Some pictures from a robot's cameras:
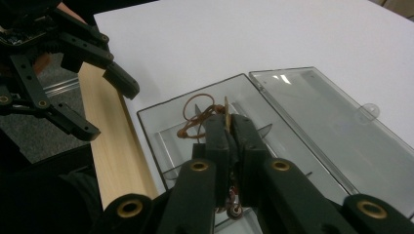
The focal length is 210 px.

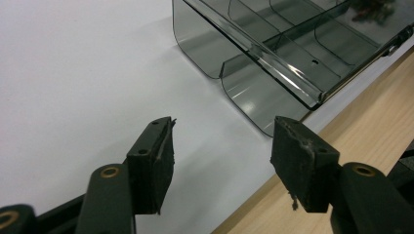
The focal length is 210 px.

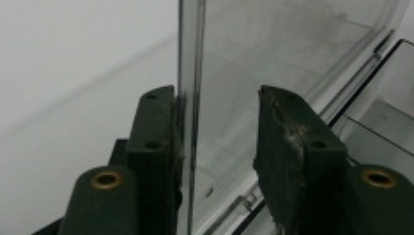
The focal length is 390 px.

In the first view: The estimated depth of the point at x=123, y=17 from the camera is 38.8 cm.
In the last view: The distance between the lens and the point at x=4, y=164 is 18.6 cm.
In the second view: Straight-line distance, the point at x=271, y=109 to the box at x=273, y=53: 3.2 cm.
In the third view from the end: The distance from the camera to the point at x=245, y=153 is 7.5 cm.
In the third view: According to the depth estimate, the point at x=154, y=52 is 26.1 cm from the camera.
